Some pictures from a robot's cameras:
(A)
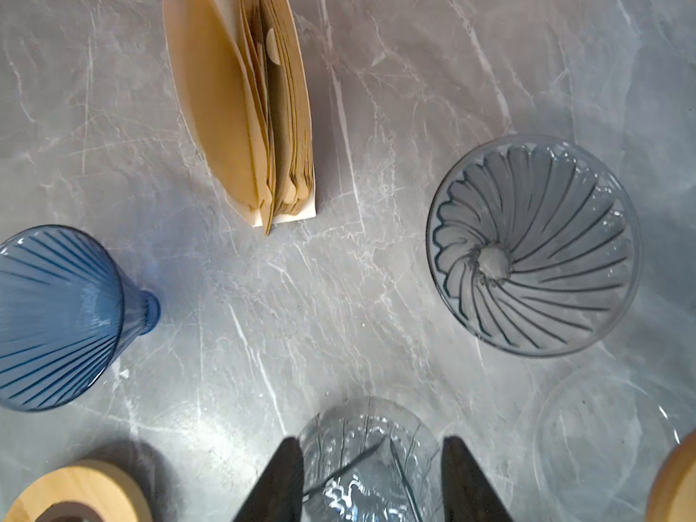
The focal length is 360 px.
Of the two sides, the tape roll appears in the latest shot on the left.
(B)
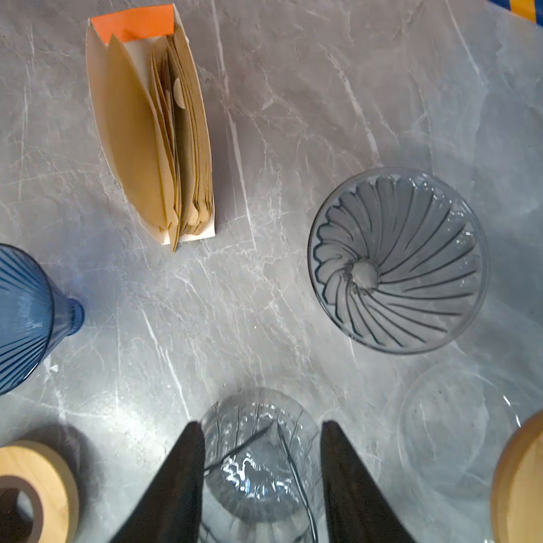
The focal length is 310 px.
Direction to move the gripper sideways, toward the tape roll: left.
